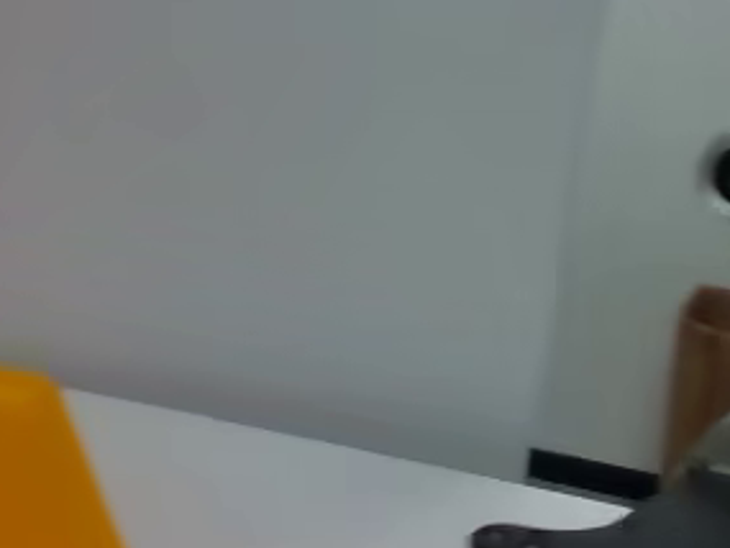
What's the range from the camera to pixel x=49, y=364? 86.7 cm
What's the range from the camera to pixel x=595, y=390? 267.9 cm
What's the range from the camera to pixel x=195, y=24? 81.8 cm
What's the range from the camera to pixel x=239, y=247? 84.1 cm
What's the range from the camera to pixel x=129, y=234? 84.7 cm
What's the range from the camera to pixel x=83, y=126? 83.7 cm
